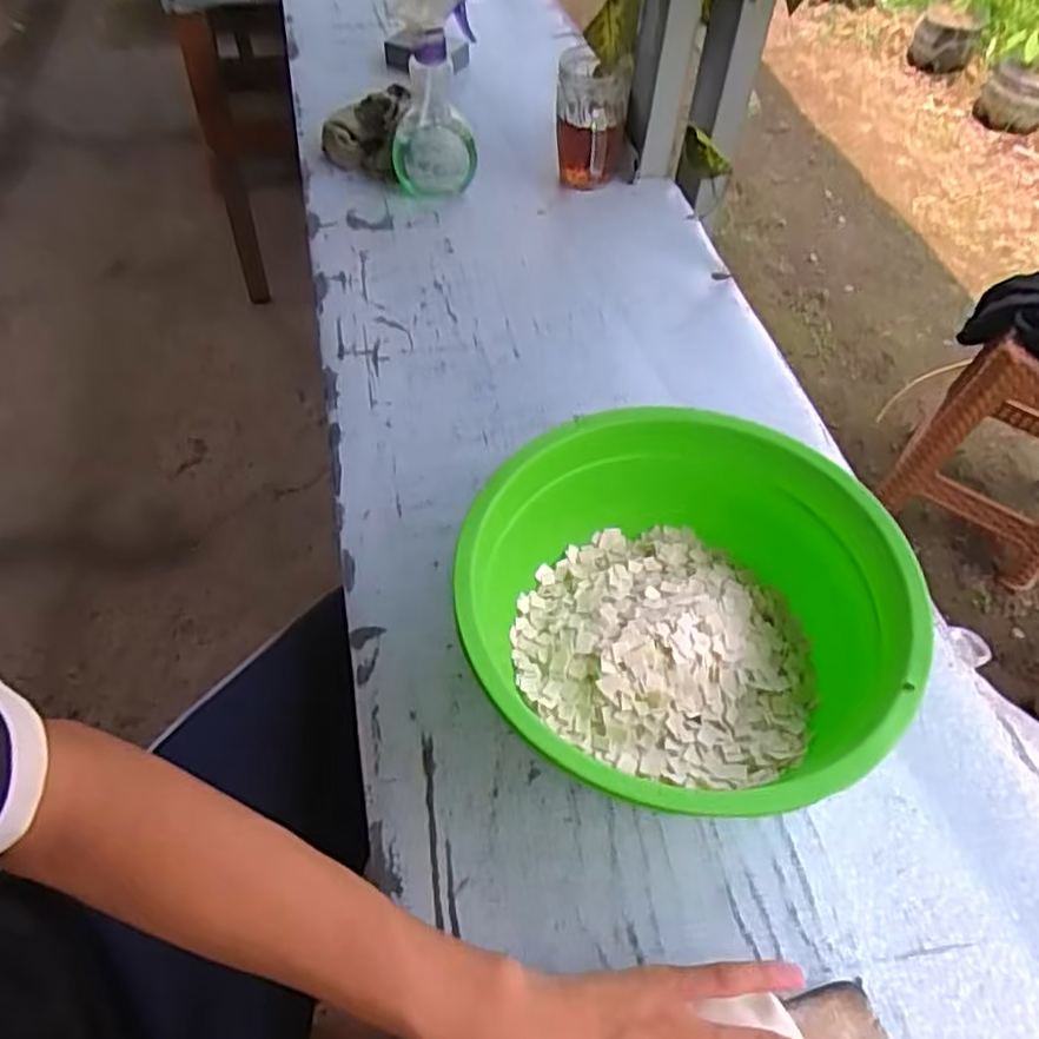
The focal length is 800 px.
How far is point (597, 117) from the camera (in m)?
0.85
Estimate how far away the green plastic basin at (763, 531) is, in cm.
48.7
